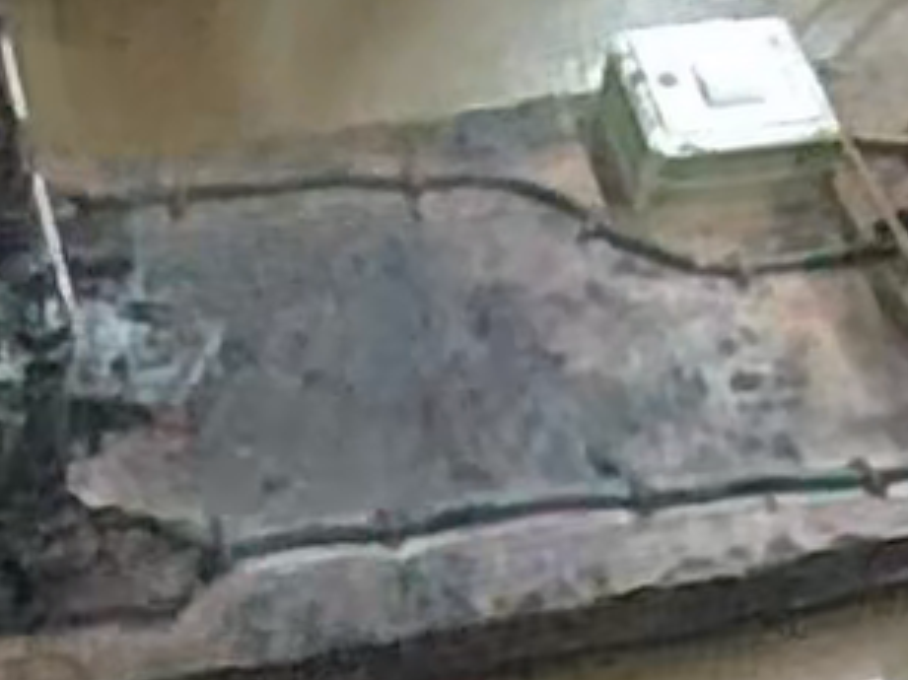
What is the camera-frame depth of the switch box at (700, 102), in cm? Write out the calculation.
Edges: (590, 129), (841, 129)
Real size parallel to the image plane: about 6.0 cm
Size in pixels = 841 - 590 = 251 px
Focal length: about 2110 px
Distance from the camera = focal length * real size / size in pixels = 2110 * 6.0 / 251 = 50.4 cm
